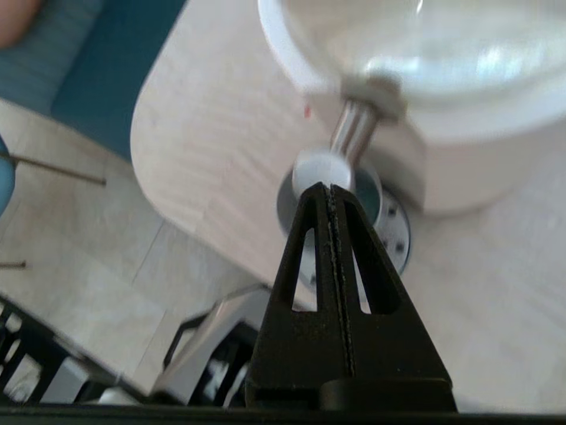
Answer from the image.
How far is the cup @ (x=370, y=192) from me, looking through this camera? Roughly is fine. -> 26 centimetres.
Is pixel (x=60, y=77) nearer the camera than the tap @ (x=346, y=136) is? -> Nope.
How far is pixel (x=164, y=188) from where the picture was taken? Roughly is fine. -> 51 centimetres.
distance from camera to pixel (x=506, y=362)? Roughly is fine. -> 33 centimetres.
Depth reading at pixel (x=528, y=317)? Roughly is fine. -> 33 centimetres.
